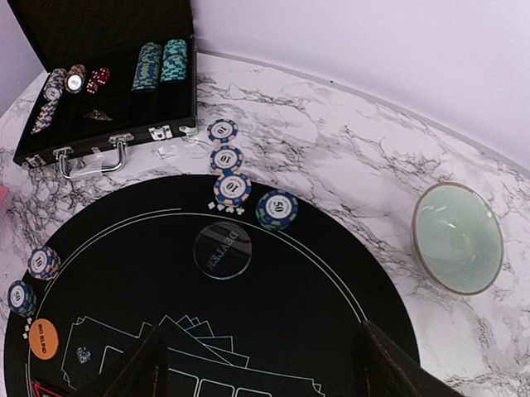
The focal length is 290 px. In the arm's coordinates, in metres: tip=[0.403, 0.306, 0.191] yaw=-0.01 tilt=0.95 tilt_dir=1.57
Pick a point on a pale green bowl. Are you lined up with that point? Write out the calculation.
Pale green bowl: at (457, 236)
Where the gripper would land if lowered straight down: (262, 339)
Offset right in the picture ≈ 0.217 m
Offset up in the picture ≈ 0.085 m
Picture right, in the arm's axes = (cos(yaw), sin(yaw)) = (cos(-0.01), sin(-0.01)) = (1.000, -0.010)
Picture up, in the arm's axes = (-sin(yaw), cos(yaw)) = (0.010, 1.000)
Move = offset right · picture right + offset up · picture up = 0.217 · (1.000, -0.010) + 0.085 · (0.010, 1.000) = (0.218, 0.083) m
Goal = tip + move = (0.403, 0.306) + (0.218, 0.083) = (0.621, 0.389) m
Length of the move = √(0.218² + 0.083²) = 0.233 m
Lined up (within 0.02 m)? 0.233 ≥ 0.02, so no
